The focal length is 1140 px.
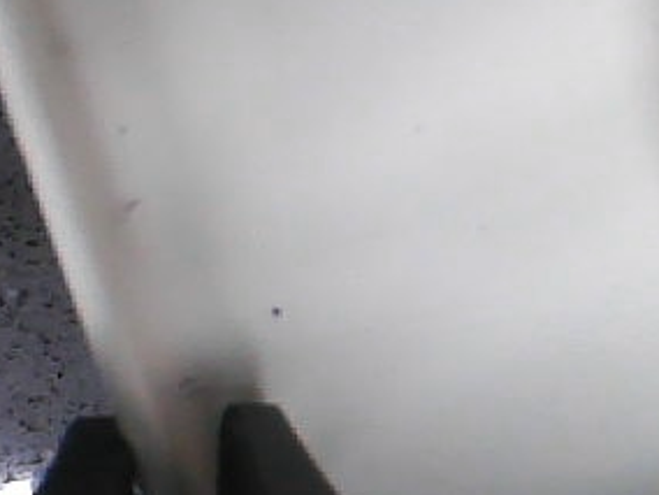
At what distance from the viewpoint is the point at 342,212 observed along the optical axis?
128mm

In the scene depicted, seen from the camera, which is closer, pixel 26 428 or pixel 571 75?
pixel 571 75

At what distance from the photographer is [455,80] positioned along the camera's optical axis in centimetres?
12.8

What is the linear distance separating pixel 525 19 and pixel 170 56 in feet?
0.128

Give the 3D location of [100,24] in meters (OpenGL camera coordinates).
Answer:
(-0.024, 0.023, -0.119)

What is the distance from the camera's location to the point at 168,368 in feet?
0.416

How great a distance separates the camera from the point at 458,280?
0.133m

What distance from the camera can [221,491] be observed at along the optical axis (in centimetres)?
11.6

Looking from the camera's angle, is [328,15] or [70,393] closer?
[328,15]

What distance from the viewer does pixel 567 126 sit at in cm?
13.3

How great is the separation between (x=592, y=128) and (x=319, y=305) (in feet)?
0.119

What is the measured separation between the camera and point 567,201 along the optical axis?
135mm

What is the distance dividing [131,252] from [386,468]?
0.039 m

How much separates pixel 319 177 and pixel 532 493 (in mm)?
46

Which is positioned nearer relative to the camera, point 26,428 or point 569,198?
point 569,198

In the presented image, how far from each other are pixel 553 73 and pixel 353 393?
0.137 ft

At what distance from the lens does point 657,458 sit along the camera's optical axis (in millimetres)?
145

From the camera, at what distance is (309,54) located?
12.4cm

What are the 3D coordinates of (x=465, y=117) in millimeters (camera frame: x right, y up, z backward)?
(15, 14, -130)

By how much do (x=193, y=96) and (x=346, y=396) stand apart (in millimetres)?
38

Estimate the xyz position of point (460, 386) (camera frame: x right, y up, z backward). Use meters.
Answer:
(0.015, -0.016, -0.136)
